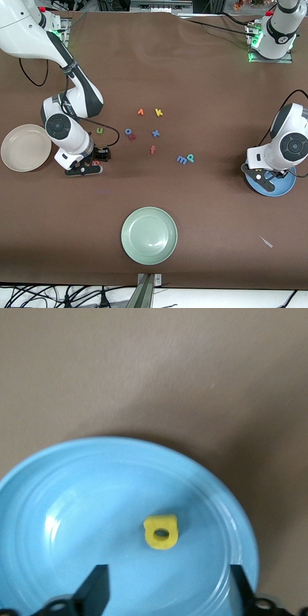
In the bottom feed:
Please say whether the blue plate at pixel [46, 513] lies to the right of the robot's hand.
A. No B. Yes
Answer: A. No
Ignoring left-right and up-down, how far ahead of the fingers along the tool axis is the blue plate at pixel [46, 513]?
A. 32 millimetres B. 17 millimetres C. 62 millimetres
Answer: A. 32 millimetres
